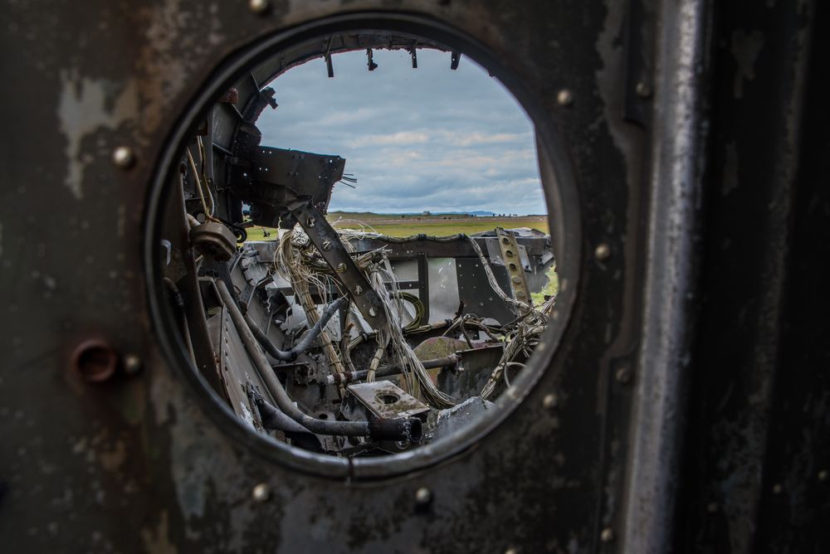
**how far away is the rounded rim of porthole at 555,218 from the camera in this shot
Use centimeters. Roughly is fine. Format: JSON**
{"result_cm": 50}

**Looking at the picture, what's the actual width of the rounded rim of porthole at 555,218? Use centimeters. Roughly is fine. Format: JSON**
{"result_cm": 28}

